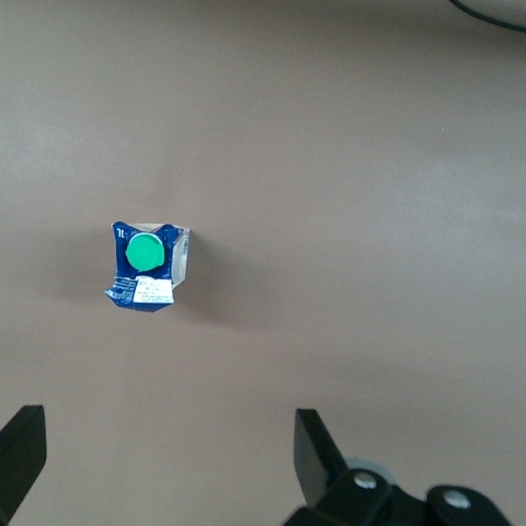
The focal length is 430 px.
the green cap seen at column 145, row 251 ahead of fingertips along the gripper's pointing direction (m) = 0.22
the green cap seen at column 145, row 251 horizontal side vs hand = left
